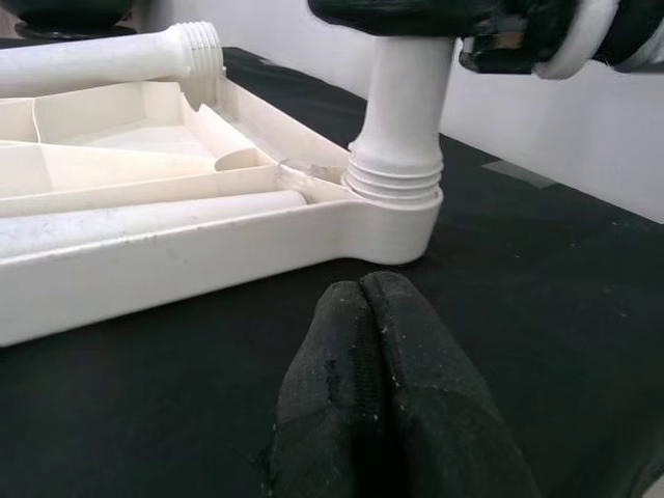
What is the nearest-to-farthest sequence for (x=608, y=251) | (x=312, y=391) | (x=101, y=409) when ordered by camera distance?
(x=312, y=391) < (x=101, y=409) < (x=608, y=251)

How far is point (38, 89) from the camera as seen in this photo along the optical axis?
34.3 cm

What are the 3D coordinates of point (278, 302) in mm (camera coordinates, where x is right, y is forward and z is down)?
(-30, 218, 26)

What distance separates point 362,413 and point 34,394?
15.9 centimetres

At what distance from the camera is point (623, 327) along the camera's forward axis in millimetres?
233

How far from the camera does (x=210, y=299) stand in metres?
0.214

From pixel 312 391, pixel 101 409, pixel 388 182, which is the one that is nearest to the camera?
pixel 312 391

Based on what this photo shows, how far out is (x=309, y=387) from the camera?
0.063 m

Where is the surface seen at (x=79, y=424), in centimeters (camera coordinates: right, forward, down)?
(-9.3, 15.3, 6.3)

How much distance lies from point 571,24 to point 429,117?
0.220ft

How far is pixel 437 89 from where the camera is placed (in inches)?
7.85

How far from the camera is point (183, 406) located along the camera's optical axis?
164 millimetres

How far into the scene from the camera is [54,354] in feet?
0.578

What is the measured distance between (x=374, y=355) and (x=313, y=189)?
18.4 cm

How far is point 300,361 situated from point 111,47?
15.81 inches

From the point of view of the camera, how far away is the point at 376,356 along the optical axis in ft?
0.222

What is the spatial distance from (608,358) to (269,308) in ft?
0.561

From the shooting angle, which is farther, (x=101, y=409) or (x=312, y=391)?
(x=101, y=409)

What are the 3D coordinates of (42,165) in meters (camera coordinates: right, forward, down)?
(-0.172, 0.246, -0.050)

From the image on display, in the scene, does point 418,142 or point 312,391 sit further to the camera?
point 418,142

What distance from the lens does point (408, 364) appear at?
0.064m

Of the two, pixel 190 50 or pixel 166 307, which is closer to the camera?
pixel 166 307

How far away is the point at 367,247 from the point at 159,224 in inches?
4.33
